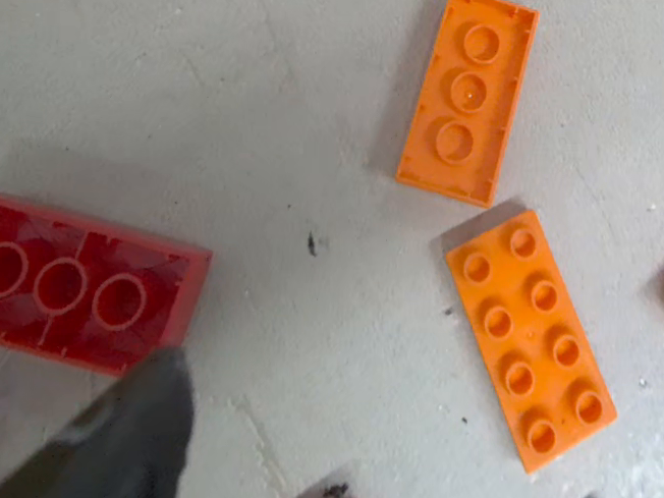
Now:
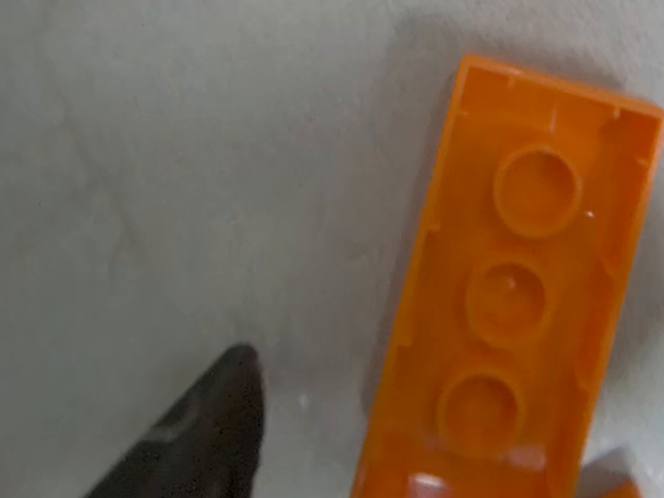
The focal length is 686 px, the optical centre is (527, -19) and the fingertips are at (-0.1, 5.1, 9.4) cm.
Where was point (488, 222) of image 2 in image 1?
[461, 56]
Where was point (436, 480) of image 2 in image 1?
[433, 171]
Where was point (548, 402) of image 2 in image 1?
[486, 140]
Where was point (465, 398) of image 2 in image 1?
[448, 135]
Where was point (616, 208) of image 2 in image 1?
[518, 52]
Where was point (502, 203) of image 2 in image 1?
[467, 48]
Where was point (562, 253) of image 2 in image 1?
[494, 71]
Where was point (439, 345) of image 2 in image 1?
[436, 109]
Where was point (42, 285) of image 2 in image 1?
[246, 96]
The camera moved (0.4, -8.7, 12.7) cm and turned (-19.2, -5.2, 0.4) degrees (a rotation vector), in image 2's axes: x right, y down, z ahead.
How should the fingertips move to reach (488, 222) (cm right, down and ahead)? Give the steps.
Match in image 1: (461, 56)
Lens distortion: small
Without the rotation = (461, 56) rotated by (19.2, 5.2, -0.4) degrees = (523, -177)
Parallax in y = -177 - 222 = -399 px
Pixels from centre = -177 - (-19) = -158 px
Depth = (focal length · move down - pixels from centre · move ahead) / parallax = (686 · (-8.7) - (-158) · 12.7) / (-399) = (-5968.2 - (-2006.6)) / (-399) = -3961.6 / (-399) = 9.9 cm
Right of the camera ≈ -0.6 cm
Down from the camera ≈ 3.3 cm
Offset = (right, down, depth) - fingertips = (-0.6, 3.3, 9.9) - (-0.1, 5.1, 9.4) = (-0.5, -1.8, 0.5) cm
Between the fingers? maybe
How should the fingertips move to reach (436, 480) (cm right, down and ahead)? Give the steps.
Match in image 1: (433, 171)
Lens distortion: small
Without the rotation = (433, 171) rotated by (19.2, 5.2, -0.4) degrees = (499, -64)
Parallax in y = -64 - 480 = -544 px
Pixels from centre = -64 - (-19) = -45 px
Depth = (focal length · move down - pixels from centre · move ahead) / parallax = (686 · (-8.7) - (-45) · 12.7) / (-544) = (-5968.2 - (-571.5)) / (-544) = -5396.7 / (-544) = 9.9 cm
Right of the camera ≈ -1.3 cm
Down from the camera ≈ 6.8 cm
Offset = (right, down, depth) - fingertips = (-1.3, 6.8, 9.9) - (-0.1, 5.1, 9.4) = (-1.2, 1.7, 0.5) cm
Between the fingers? maybe
